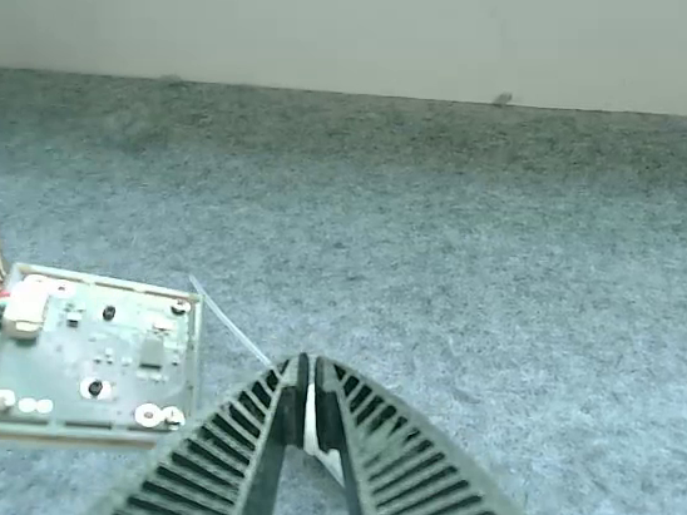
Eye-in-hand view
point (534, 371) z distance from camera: 242 mm
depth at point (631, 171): 352 mm
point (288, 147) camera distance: 388 mm
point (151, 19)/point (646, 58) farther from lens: Point (151, 19)
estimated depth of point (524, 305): 272 mm
